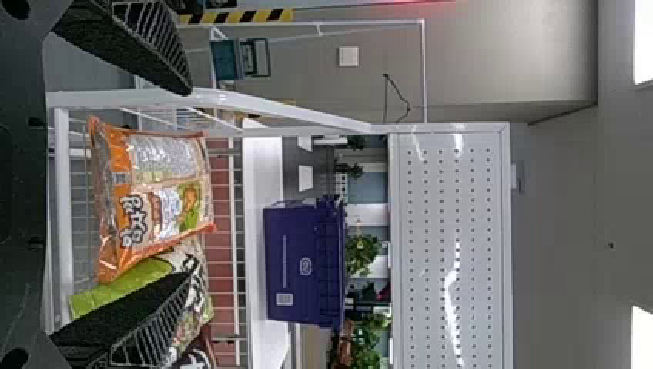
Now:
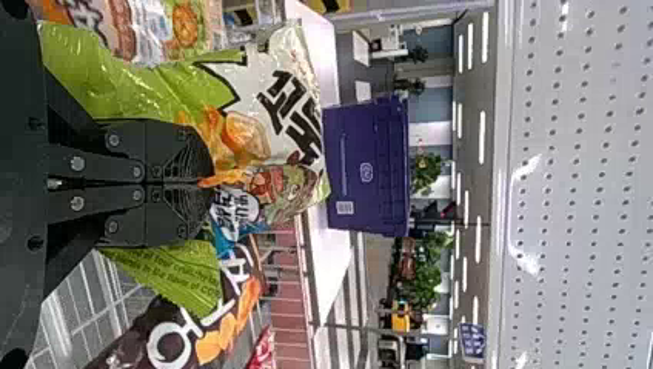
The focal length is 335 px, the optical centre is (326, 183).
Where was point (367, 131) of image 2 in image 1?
[307, 230]
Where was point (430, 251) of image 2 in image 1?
[369, 334]
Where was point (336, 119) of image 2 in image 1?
[279, 218]
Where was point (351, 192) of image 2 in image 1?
[291, 285]
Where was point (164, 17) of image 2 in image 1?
[175, 202]
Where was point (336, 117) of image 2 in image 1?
[279, 216]
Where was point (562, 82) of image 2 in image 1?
[429, 237]
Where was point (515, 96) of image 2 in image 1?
[402, 244]
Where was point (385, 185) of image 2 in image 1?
[323, 278]
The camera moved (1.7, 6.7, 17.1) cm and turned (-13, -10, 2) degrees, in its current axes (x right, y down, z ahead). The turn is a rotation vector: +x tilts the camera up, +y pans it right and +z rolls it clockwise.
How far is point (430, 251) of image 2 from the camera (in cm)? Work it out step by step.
Same point in image 1: (369, 334)
Lens distortion: small
Without the rotation = (369, 334) rotated by (13, 10, -2) degrees = (429, 251)
Disparity in x = 429 - 430 = -1 px, too small to triangulate
Estimated depth ≈ 965.0 cm
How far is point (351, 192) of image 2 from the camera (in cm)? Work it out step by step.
Same point in image 1: (291, 285)
Lens distortion: small
Without the rotation = (291, 285) rotated by (13, 10, -2) degrees = (352, 206)
Disparity in y = 206 - 192 = 14 px
Pixels from centre = 206 - 183 = 23 px
Depth = (focal length × move down - pixels from centre × move ahead) / disparity = (335 × 6.7 - 23 × 17.1) / 14 = (2244.5 - 393.3) / 14 = 1851.2 / 14 = 132.2 cm
